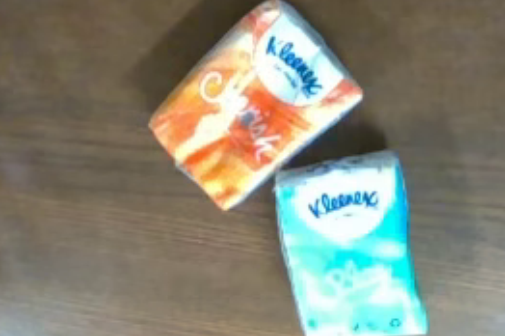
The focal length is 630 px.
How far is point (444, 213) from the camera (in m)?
0.28
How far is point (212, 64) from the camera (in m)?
0.25
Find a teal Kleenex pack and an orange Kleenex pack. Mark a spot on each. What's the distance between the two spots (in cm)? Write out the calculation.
Teal Kleenex pack: at (340, 197), depth ≈ 25.2 cm
Orange Kleenex pack: at (266, 91), depth ≈ 25.1 cm
Offset in the image plane ≈ 5.2 cm
Depth offset = 25.2 - 25.1 = 0.1 cm
Distance = sqrt(offset in the image plane^2 + depth offset^2) = sqrt(5.2^2 + 0.1^2) = 5.2 cm
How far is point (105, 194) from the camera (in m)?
0.29
